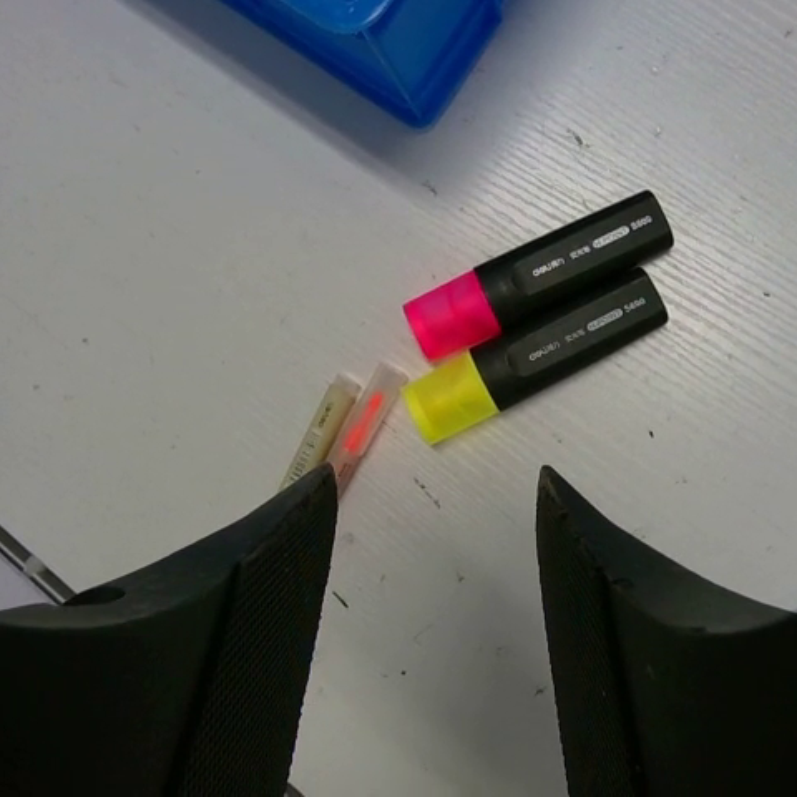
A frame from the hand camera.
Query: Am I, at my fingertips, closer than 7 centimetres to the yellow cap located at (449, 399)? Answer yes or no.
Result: no
